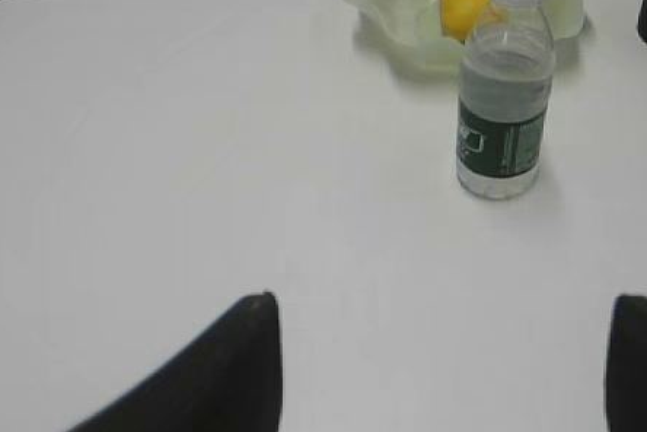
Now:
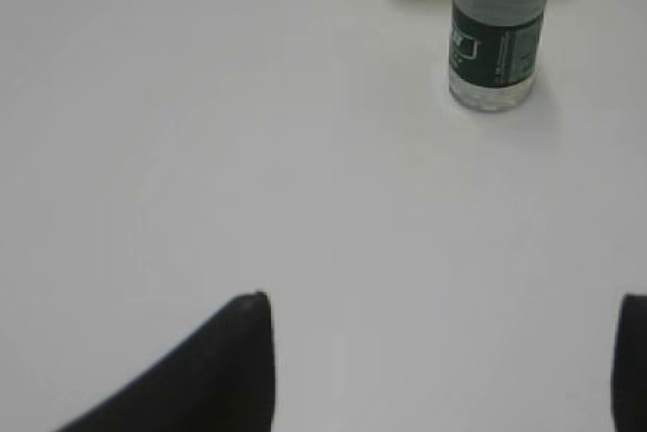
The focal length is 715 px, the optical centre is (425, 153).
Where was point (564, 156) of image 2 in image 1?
[571, 245]
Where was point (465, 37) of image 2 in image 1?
[471, 131]
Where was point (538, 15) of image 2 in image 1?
[541, 111]
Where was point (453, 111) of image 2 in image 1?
[461, 199]
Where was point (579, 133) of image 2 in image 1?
[584, 220]
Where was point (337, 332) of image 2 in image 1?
[349, 431]
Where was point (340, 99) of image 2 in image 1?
[351, 189]
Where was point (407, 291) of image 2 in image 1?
[418, 387]
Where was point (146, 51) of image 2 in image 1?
[164, 144]
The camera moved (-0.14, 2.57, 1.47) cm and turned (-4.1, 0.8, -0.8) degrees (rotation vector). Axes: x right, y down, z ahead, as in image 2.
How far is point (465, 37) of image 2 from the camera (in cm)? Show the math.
Match in image 1: (471, 131)
Lens distortion: small
With the camera's turn undone = (471, 131) rotated by (4.1, -0.8, 0.8) degrees = (462, 80)
Parallax in y = 80 − 37 = 43 px
Pixels from centre = 80 − 153 = -73 px
Depth = (focal length × move down − pixels from centre × move ahead) / parallax = (715 × 2.57 − (-73) × 1.47) / 43 = (1837.55 − (-107.31)) / 43 = 1944.86 / 43 = 45.2 cm
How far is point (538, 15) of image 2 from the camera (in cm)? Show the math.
Match in image 1: (541, 111)
Lens distortion: small
With the camera's turn undone = (541, 111) rotated by (4.1, -0.8, 0.8) degrees = (532, 61)
Parallax in y = 61 − 15 = 46 px
Pixels from centre = 61 − 153 = -92 px
Depth = (focal length × move down − pixels from centre × move ahead) / parallax = (715 × 2.57 − (-92) × 1.47) / 46 = (1837.55 − (-135.24)) / 46 = 1972.79 / 46 = 42.9 cm
